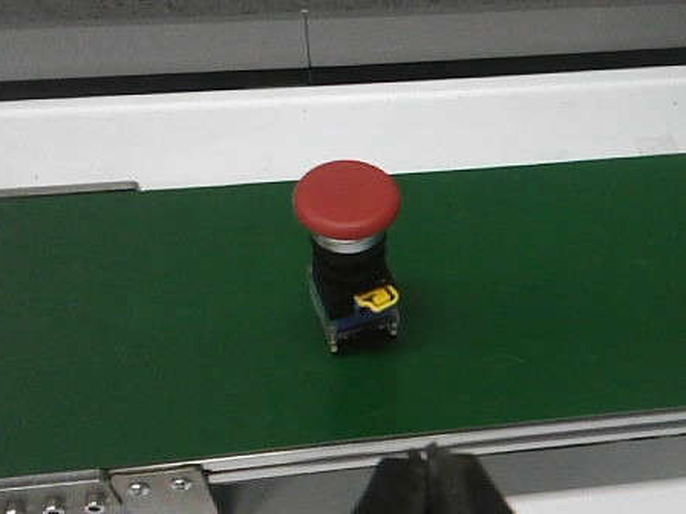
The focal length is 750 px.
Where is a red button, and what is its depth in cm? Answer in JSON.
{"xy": [345, 199], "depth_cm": 26.4}
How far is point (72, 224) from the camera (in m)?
0.35
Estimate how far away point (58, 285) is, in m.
0.33
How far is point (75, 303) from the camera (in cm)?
32.6
